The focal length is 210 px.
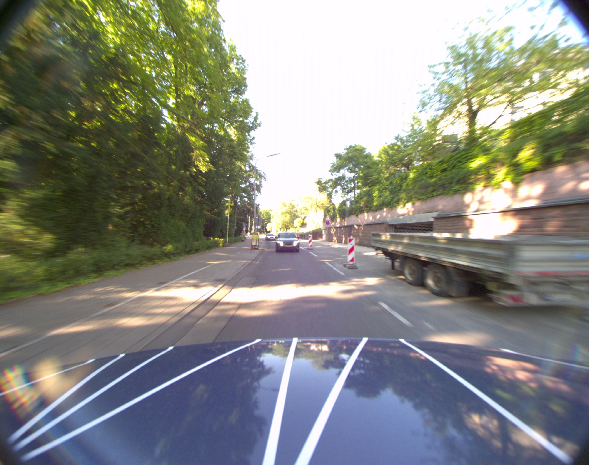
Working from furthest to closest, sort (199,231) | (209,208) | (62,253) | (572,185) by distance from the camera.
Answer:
(209,208), (199,231), (572,185), (62,253)

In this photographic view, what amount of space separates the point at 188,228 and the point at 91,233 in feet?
20.2

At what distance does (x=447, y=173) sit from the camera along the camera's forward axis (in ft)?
38.6

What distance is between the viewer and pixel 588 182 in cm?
604

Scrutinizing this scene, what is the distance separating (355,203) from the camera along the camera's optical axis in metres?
25.1

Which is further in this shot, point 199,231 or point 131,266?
point 199,231

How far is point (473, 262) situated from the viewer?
12.4 feet

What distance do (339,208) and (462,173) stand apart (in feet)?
66.2

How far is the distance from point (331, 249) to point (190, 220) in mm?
11747

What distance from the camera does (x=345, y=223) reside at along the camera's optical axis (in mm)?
28222

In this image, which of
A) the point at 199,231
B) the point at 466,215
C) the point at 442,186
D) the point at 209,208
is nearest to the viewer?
the point at 466,215

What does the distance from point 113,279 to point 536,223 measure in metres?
13.6

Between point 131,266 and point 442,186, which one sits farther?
point 442,186

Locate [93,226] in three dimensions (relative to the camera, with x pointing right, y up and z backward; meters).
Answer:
(-6.09, 0.25, -6.22)

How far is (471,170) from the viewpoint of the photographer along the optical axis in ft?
33.4

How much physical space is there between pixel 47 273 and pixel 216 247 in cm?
1228

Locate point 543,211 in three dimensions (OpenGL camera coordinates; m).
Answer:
(7.90, 0.73, -6.61)

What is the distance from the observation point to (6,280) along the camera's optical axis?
4146 mm

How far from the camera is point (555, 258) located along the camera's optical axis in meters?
3.08

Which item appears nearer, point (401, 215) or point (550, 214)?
point (550, 214)

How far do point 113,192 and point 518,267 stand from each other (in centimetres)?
1035

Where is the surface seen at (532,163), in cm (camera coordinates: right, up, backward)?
(845, 254, -738)

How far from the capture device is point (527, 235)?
7013mm
